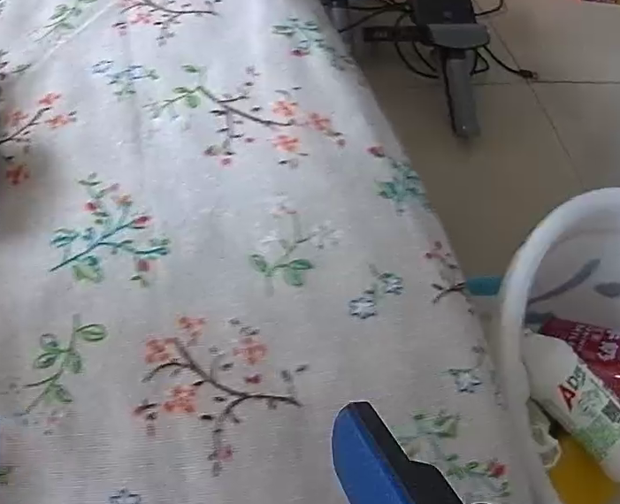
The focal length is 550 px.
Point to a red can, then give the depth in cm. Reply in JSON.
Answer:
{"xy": [605, 355], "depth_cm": 30.1}

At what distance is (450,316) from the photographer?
0.201 meters

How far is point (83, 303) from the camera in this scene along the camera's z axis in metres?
0.189

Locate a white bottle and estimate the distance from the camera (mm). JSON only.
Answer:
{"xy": [592, 408], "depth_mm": 275}

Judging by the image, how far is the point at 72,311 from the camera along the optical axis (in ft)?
0.612

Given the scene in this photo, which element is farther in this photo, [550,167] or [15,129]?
[550,167]

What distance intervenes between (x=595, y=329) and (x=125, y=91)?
0.313 metres

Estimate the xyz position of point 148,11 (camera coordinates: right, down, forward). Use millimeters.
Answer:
(-81, -131, 265)

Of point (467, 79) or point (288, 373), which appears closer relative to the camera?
point (288, 373)

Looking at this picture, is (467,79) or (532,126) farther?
(532,126)

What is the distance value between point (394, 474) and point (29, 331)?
15.0 centimetres

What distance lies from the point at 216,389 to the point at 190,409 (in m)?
0.011

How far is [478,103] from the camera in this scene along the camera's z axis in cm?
69.9

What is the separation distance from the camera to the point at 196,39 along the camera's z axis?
0.257 m

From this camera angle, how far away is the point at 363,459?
0.102 metres

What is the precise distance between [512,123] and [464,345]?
1.897 ft

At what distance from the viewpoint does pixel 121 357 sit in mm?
180

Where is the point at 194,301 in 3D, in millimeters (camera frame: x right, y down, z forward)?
(-42, 18, 193)

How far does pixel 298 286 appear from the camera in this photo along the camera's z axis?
0.199m
